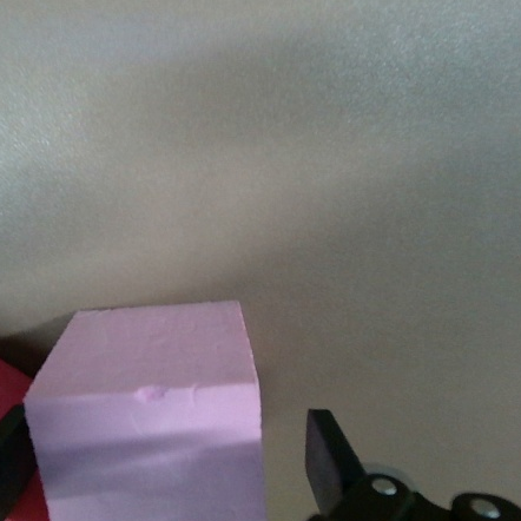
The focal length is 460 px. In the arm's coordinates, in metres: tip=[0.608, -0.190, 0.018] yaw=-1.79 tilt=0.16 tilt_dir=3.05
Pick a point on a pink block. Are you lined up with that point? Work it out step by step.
Pink block: at (152, 427)
Where the gripper would land: (173, 432)
Gap right in the picture ≈ -0.003 m
Gap up in the picture ≈ 0.027 m
Picture right, in the arm's axes = (cos(yaw), sin(yaw)) = (cos(-1.79), sin(-1.79)) = (-0.217, -0.976)
Picture up, in the arm's axes = (-sin(yaw), cos(yaw)) = (0.976, -0.217)
Move = gap right × picture right + gap up × picture up = -0.003 × (-0.217, -0.976) + 0.027 × (0.976, -0.217) = (0.027, -0.003) m
New position = tip + move = (0.608, -0.190) + (0.027, -0.003) = (0.635, -0.193) m
Distance to move = √(0.027² + (-0.003)²) = 0.027 m
Lined up (within 0.02 m)? 0.027 ≥ 0.02, so no
